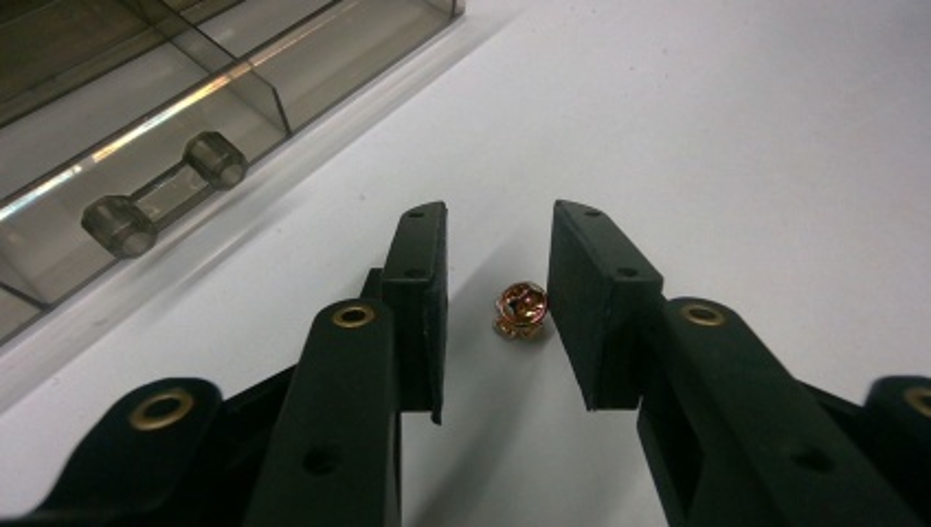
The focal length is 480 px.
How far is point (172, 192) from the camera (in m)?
0.11
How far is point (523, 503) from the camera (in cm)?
9.4
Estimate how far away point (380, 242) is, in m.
0.12
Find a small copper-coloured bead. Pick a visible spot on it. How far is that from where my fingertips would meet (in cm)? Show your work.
Where the fingertips would meet: at (508, 272), depth ≈ 11.2 cm
Small copper-coloured bead: at (521, 301), depth ≈ 10.9 cm
Forward = object depth - fingertip depth = 10.9 - 11.2 = -0.3 cm
Right of the fingertips ≈ 0.3 cm
Down from the fingertips ≈ 0.7 cm
Total distance = sqrt(forward^2 + right^2 + down^2) = sqrt((-0.3)^2 + 0.3^2 + 0.7^2) = 0.8 cm
